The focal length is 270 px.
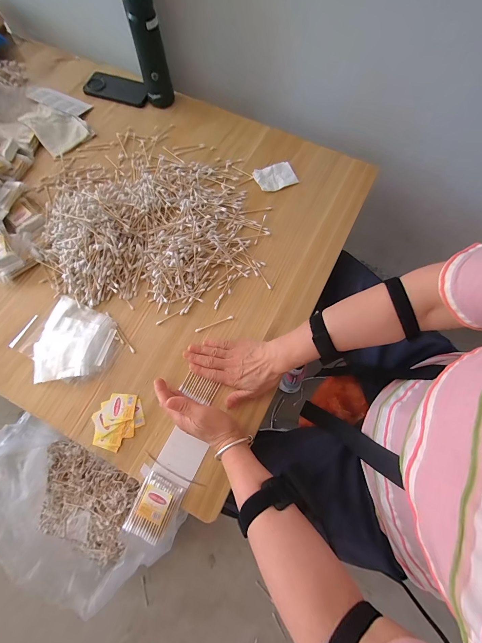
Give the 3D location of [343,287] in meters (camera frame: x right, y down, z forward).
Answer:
(0.194, -0.065, 0.513)

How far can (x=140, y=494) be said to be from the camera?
394 millimetres

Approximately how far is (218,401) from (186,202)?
382 millimetres

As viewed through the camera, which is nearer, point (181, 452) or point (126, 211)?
point (181, 452)

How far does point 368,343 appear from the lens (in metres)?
0.35

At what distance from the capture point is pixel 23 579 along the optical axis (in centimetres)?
64.0

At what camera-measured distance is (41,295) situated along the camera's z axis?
1.631 feet

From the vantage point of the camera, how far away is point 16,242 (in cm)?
49.9

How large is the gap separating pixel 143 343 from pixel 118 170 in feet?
1.28

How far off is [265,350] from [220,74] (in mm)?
758

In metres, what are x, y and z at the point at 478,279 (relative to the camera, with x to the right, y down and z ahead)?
(0.219, -0.039, 0.250)

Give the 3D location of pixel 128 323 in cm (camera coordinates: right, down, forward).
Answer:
(-20.1, 0.3, 48.0)

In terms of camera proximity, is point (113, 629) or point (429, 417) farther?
point (113, 629)

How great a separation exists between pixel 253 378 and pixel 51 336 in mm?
351

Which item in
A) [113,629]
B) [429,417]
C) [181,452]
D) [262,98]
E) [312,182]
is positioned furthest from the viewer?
[113,629]

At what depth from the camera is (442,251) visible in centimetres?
74.1

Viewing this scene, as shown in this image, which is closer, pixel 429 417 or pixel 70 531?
pixel 429 417

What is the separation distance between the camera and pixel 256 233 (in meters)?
0.54

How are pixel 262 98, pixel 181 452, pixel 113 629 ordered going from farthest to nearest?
pixel 113 629, pixel 262 98, pixel 181 452

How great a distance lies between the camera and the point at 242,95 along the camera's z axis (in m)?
0.74

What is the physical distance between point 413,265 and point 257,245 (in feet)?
1.89

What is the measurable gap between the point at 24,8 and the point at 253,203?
2.420 feet

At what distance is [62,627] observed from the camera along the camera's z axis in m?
0.92
